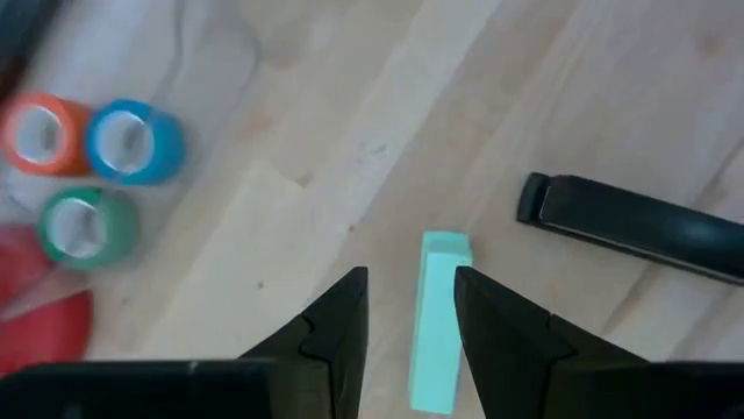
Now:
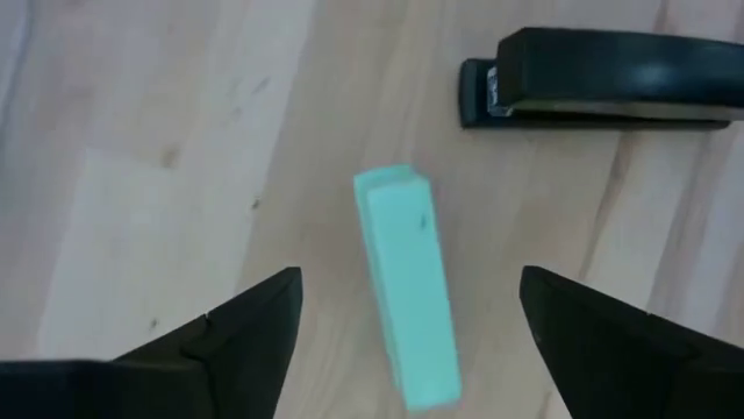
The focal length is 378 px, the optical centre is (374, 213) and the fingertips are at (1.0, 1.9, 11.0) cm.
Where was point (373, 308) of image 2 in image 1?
[410, 328]
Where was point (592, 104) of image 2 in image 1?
[602, 238]
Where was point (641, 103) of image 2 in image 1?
[633, 247]
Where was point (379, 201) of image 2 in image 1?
[433, 262]
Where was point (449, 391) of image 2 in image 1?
[444, 406]
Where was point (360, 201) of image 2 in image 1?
[423, 253]
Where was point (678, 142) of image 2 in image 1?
[700, 284]
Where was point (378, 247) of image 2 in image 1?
[424, 291]
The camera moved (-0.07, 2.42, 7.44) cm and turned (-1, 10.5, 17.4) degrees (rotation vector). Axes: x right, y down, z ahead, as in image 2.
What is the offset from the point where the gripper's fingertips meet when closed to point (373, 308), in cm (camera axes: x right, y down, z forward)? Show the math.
Match in image 1: (410, 328)
Lens distortion: small
Corrected for the turn = (410, 328) rotated by (1, -10.5, -17.4) degrees = (373, 315)
Parallax in y = 315 − 308 = 7 px, too small to triangulate
Depth by eye ≈ 21.1 cm
Right of the camera = (x − centre x) × depth ÷ focal length = (373 − 374) × 21.1 ÷ 378 = -0.1 cm
Down from the camera = (y − centre y) × depth ÷ focal length = (308 − 213) × 21.1 ÷ 378 = 5.3 cm
Offset = (right, down, depth) − fingertips = (-0.1, 5.3, 21.1) − (1.0, 1.9, 11.0) = (-1.1, 3.4, 10.1) cm
Between the fingers? no
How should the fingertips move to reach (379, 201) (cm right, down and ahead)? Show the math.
Match in image 1: (433, 262)
Lens distortion: small
Corrected for the turn = (433, 262) rotated by (1, -10.5, -17.4) degrees = (375, 246)
Parallax in y = 246 − 201 = 45 px
Pixels from centre = 246 − 213 = 33 px
Depth = (focal length × move down − pixels from centre × move ahead) ÷ parallax = (378 × 2.42 − 33 × 7.44) ÷ 45 = (914.76 − 245.52) ÷ 45 = 669.24 ÷ 45 = 14.9 cm
Right of the camera = (x − centre x) × depth ÷ focal length = (379 − 374) × 14.9 ÷ 378 = 0.2 cm
Down from the camera = (y − centre y) × depth ÷ focal length = (201 − 213) × 14.9 ÷ 378 = -0.5 cm
Offset = (right, down, depth) − fingertips = (0.2, -0.5, 14.9) − (1.0, 1.9, 11.0) = (-0.8, -2.4, 3.9) cm
Between the fingers? no
